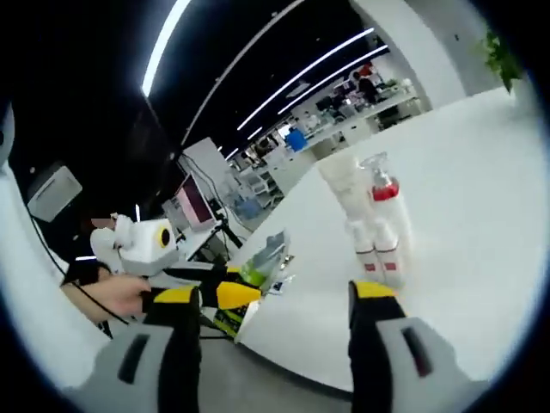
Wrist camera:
(1) Which is the more faraway one, point x=165, y=283 or point x=247, y=219?
A) point x=165, y=283
B) point x=247, y=219
Solution: B
(2) Point x=206, y=224 is how far from the camera?
A) 2.6 feet
B) 1.3 feet
Solution: A
(3) Point x=304, y=96 is how far from the camera?
A) 15.7 feet
B) 2.4 feet
C) 8.4 feet
D) 4.5 feet
Solution: A
(4) Is the separation between point x=335, y=59 and the camera under 7 feet?
A) No
B) Yes
Solution: A
(5) distance camera point x=171, y=82
A) 1.1 feet
B) 3.5 feet
C) 6.2 feet
D) 2.0 feet
Solution: C
(6) What is the depth value of point x=247, y=198?
A) 12.9 feet
B) 49.1 feet
C) 95.9 feet
D) 25.2 feet
Solution: A
(7) how far point x=171, y=82 from point x=247, y=219
A) 10.1 feet
B) 18.9 feet
Solution: A
